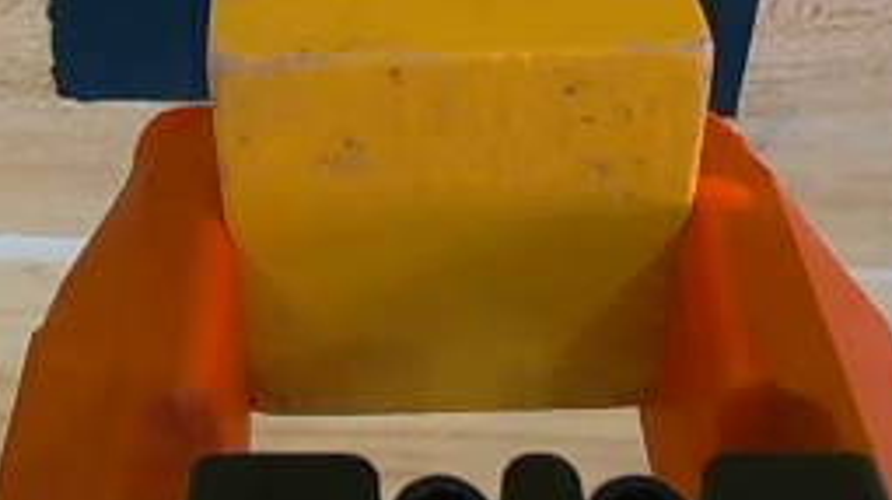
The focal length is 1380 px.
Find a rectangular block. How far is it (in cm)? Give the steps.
Pixel: (459, 26)
Edges: (219, 130), (702, 122)
Size in pixels = sqrt((702 - 219)^2 + (130 - 122)^2) = 483 px
True size ≈ 3.9 cm
Depth = focal length * true size / size in pixels = 1380 * 3.9 / 483 = 11.1 cm
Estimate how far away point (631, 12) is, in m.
0.111
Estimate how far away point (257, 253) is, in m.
0.117
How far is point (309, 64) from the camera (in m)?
0.107
